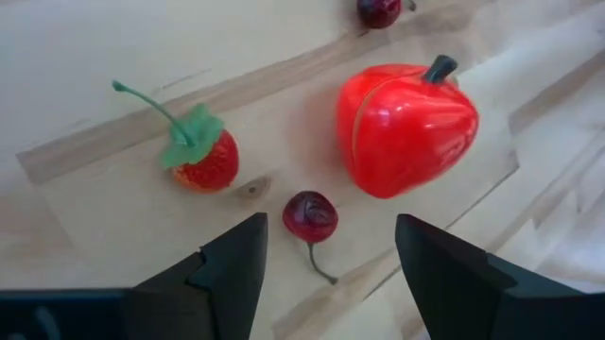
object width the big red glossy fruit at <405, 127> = 5.6 centimeters
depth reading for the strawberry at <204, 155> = 11.1 centimeters
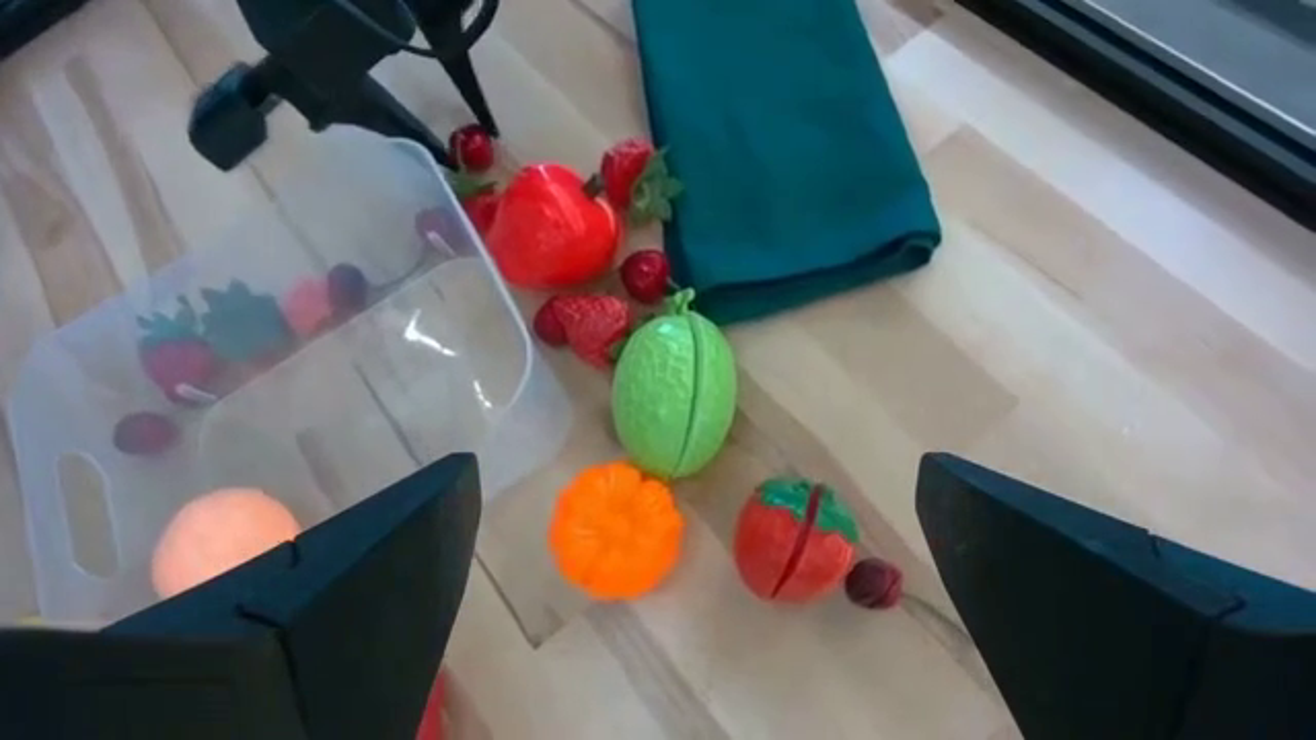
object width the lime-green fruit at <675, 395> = 4.8 centimeters
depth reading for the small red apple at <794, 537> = 23.4 centimeters
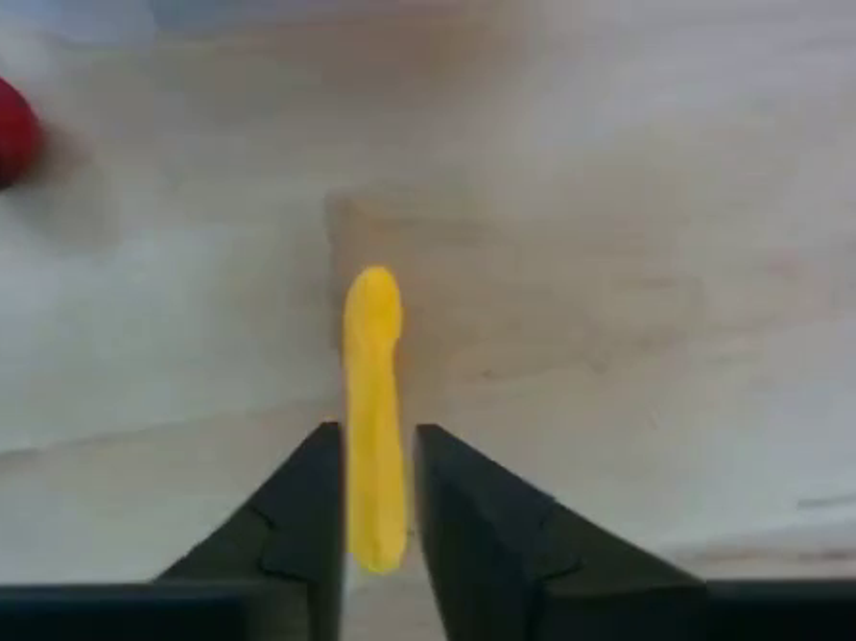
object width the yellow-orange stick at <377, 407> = 1.1 centimeters
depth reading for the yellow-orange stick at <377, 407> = 13.3 centimeters
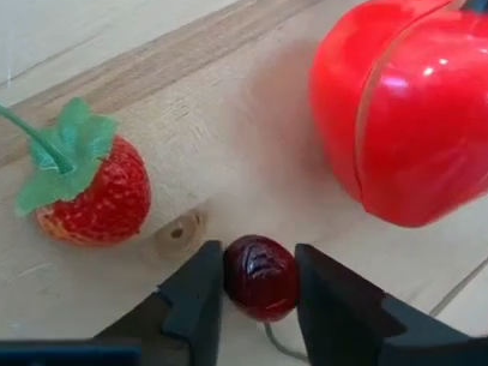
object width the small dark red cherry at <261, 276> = 2.3 centimeters
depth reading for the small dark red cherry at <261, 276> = 9.5 centimeters
